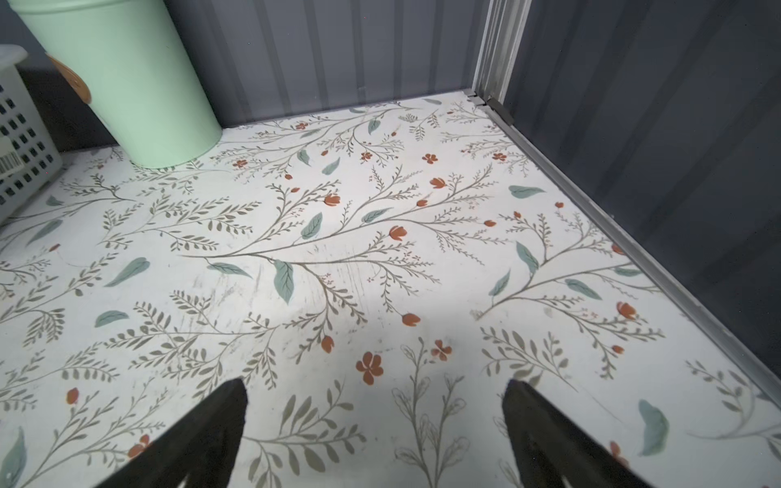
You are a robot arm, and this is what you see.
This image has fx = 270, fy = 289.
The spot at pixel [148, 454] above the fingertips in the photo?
no
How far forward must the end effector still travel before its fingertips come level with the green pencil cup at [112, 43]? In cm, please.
22.1
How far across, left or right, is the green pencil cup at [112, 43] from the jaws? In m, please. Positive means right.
-0.238
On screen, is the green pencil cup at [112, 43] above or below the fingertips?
above
